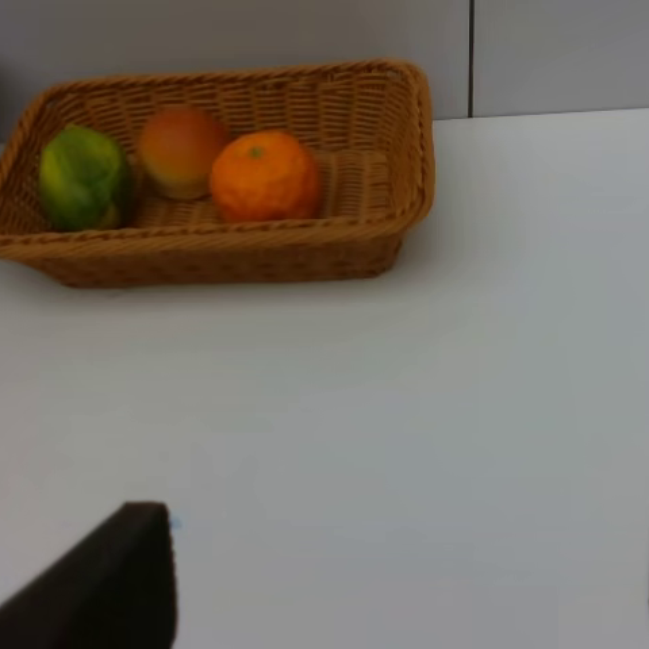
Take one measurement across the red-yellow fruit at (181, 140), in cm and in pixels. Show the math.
Real size: about 6.8 cm
Endpoints: (161, 193), (195, 107)
Size in the image = sqrt((195 - 161)^2 + (193 - 107)^2) = 92 px
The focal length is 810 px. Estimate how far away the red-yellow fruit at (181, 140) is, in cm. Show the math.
Depth = focal length * real size / size in the image = 810 * 6.8 / 92 = 59.9 cm
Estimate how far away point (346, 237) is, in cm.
48.6
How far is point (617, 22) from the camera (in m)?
0.616
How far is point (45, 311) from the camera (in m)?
0.556
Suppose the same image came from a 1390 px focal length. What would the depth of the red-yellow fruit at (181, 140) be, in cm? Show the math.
Depth = focal length * real size / size in the image = 1390 * 6.8 / 92 = 102.7 cm
